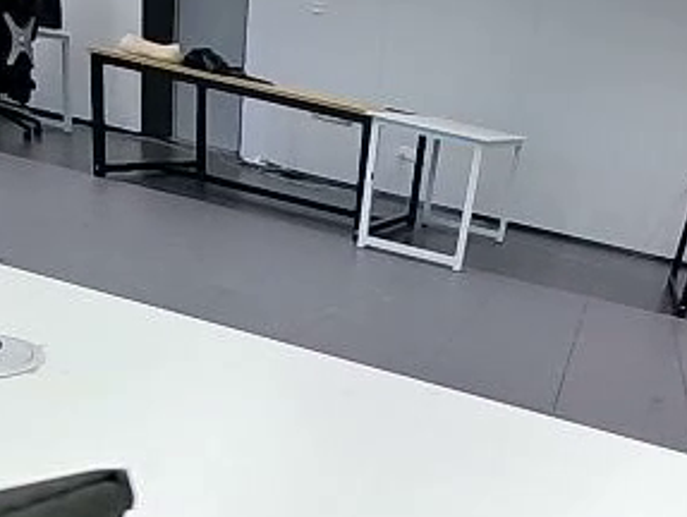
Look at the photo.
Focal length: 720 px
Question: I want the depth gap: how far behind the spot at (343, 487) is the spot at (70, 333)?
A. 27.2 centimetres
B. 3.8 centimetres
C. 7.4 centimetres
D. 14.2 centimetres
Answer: D

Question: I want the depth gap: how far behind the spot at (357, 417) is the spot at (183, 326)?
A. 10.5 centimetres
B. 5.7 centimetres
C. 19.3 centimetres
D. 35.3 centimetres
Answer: A

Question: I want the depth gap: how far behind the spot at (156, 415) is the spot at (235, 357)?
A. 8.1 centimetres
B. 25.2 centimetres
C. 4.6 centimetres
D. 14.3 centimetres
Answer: A

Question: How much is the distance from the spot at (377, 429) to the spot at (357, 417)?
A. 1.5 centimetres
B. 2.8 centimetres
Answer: A

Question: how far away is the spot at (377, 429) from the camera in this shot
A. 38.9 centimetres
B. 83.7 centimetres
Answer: A

